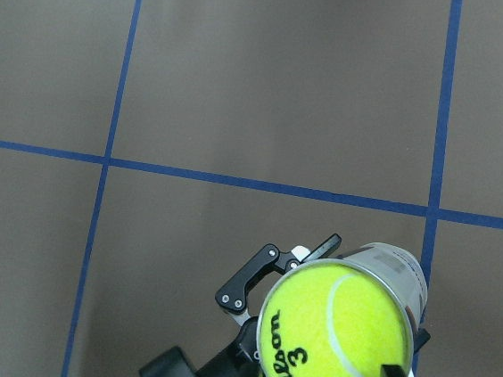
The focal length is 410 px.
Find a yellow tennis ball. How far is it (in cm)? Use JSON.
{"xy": [332, 323], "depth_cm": 18.0}
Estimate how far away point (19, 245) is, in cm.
57.1
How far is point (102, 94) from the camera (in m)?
0.55
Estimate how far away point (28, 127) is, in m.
0.59
